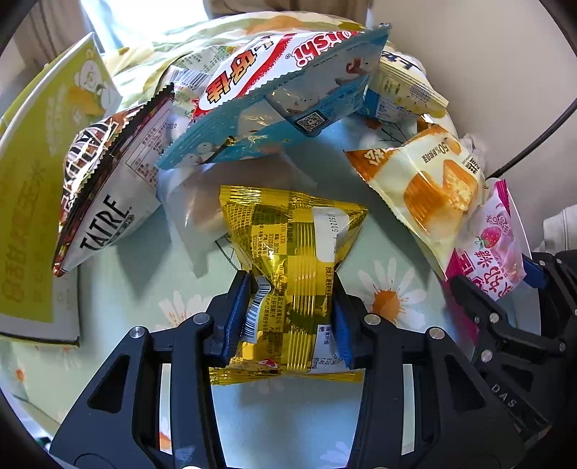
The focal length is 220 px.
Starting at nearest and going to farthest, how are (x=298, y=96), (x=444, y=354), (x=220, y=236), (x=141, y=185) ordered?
(x=444, y=354), (x=298, y=96), (x=141, y=185), (x=220, y=236)

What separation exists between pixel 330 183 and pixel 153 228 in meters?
0.136

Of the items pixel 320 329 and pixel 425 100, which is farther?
pixel 425 100

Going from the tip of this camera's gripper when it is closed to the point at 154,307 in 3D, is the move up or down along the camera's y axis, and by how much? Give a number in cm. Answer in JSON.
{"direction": "down", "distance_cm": 2.3}

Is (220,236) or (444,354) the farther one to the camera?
(220,236)

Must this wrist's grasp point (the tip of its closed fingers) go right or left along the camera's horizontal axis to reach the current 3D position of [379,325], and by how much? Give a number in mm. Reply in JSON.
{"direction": "right", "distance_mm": 34}

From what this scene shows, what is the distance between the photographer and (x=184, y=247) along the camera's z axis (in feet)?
0.455

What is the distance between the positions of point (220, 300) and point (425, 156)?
0.442 feet

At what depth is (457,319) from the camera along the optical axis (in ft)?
0.380

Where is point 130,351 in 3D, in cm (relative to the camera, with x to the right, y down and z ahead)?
(-5.1, 4.3, 4.9)

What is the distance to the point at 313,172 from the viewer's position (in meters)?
0.163

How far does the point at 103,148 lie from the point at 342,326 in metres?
0.144

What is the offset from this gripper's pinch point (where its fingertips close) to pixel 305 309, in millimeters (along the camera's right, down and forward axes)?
(8, 2, -43)

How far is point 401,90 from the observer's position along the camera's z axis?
4.73 inches

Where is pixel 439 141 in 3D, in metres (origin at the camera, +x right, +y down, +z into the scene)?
(0.102, -0.054, 0.118)

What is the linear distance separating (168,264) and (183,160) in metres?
0.076

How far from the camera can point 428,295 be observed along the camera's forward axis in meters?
0.125

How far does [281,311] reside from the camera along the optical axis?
3.46 inches

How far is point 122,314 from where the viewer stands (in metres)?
0.117

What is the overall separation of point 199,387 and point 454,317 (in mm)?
164

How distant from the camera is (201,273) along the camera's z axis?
13.2 centimetres

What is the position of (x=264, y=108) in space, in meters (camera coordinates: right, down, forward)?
(-0.009, -0.045, 0.080)

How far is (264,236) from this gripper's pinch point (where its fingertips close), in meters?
0.043

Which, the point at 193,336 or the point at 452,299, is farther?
the point at 452,299

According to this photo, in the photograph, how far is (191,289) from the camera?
12.8 cm

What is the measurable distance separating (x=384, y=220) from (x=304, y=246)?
0.081m

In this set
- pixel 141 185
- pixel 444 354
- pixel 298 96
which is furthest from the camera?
pixel 141 185
